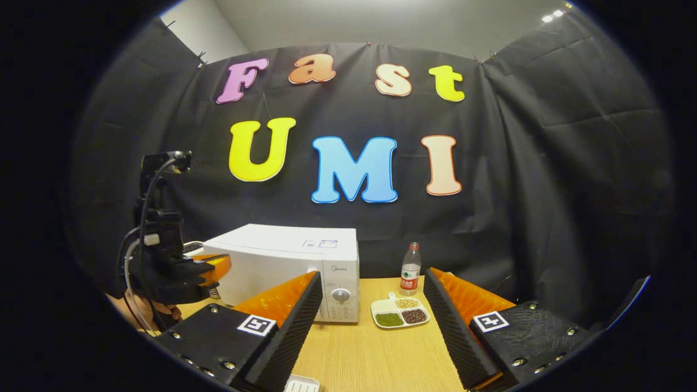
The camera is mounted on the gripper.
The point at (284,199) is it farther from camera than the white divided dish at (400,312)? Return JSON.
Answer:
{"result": true}
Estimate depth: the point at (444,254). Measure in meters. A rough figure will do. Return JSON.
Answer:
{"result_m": 0.78}
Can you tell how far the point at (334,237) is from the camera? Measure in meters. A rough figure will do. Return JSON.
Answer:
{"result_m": 0.61}
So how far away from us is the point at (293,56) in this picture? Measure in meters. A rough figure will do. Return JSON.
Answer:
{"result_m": 0.83}
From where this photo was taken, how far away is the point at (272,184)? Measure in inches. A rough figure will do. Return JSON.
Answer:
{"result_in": 32}
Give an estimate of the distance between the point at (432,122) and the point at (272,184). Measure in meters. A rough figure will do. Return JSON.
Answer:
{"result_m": 0.77}
